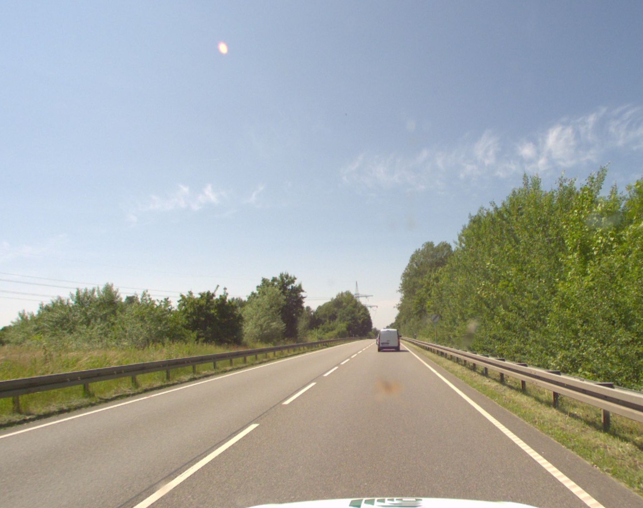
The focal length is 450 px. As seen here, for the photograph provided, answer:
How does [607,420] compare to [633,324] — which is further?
[633,324]

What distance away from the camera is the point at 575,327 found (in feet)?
37.0

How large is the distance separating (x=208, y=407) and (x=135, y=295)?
22.3m

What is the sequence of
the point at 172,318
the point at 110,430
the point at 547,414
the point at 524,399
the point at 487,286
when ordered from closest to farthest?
the point at 547,414 → the point at 110,430 → the point at 524,399 → the point at 487,286 → the point at 172,318

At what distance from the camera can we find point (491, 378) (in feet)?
39.7

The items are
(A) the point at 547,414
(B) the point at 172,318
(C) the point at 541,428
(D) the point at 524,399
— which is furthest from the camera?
(B) the point at 172,318

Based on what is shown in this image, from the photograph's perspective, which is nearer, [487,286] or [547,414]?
[547,414]

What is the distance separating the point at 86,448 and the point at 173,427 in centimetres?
153

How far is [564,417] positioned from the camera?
656 cm

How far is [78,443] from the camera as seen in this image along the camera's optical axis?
6454mm

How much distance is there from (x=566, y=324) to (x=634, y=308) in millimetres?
3689

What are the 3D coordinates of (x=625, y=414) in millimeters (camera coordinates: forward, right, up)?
(4588, 3518, -1796)

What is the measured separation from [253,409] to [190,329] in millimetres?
26080

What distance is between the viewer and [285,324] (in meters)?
48.0

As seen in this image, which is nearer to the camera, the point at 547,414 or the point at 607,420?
the point at 607,420

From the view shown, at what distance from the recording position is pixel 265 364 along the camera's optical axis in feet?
73.0

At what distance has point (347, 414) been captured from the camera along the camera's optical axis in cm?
788

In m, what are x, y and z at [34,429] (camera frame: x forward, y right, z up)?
(7.70, -4.68, -2.87)

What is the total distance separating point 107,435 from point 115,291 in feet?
124

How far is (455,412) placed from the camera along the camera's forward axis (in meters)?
7.72

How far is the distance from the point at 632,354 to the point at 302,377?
32.8ft

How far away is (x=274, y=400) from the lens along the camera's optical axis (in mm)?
9909

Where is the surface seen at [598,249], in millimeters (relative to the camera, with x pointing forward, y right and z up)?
(12659, 8303, 177)
